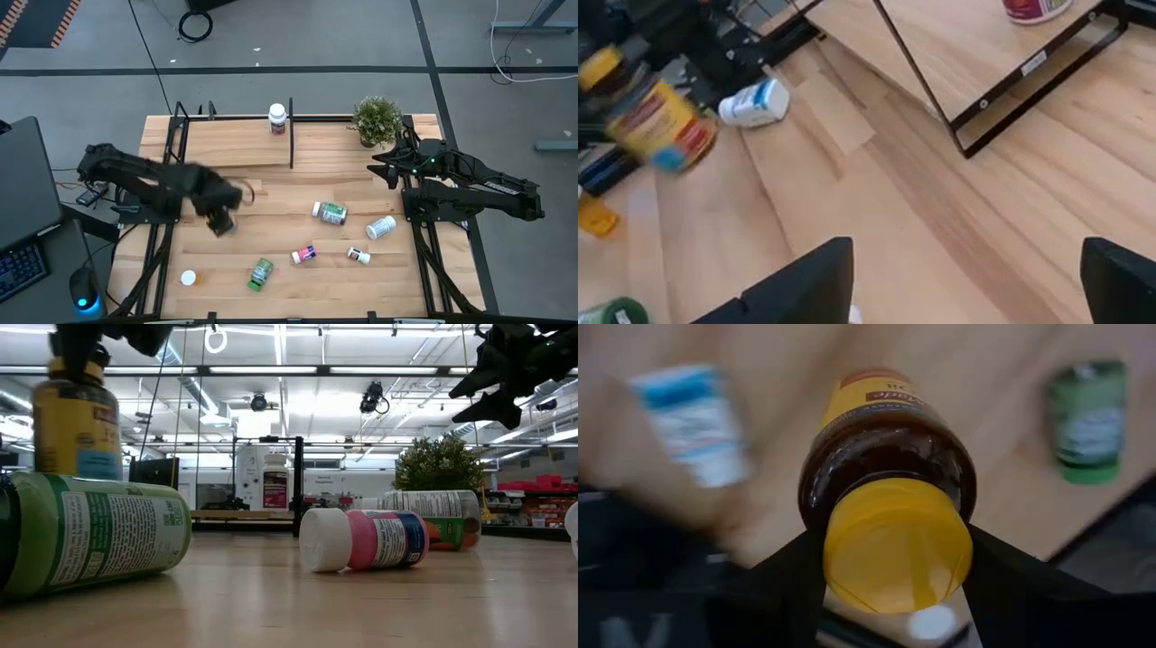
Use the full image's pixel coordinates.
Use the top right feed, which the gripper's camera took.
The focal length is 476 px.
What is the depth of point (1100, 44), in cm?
44.8
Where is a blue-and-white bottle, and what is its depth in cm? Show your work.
Location: (757, 102)
Endpoints: (746, 87), (764, 125)
Span in pixels = sqrt((764 - 746)**2 + (125 - 87)**2) = 42 px
Physical span ~ 5.3 cm
Distance = focal length * physical span / span in pixels = 476 * 5.3 / 42 = 60.1 cm
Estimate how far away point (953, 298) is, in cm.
34.4
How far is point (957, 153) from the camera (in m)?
0.437
